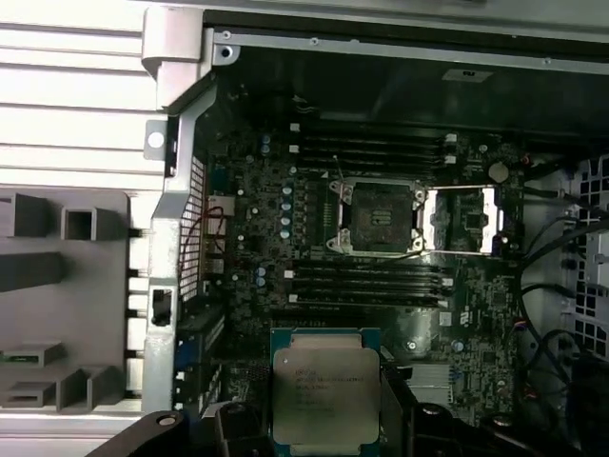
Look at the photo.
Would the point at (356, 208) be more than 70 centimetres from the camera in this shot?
Nope

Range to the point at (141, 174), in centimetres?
About 37 centimetres from the camera.

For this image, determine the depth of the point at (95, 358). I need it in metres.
0.36 metres or so.

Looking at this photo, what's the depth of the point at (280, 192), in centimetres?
It's roughly 36 centimetres from the lens.

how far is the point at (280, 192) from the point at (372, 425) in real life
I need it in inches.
I'd say 10 inches.

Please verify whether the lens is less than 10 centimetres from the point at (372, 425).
Nope

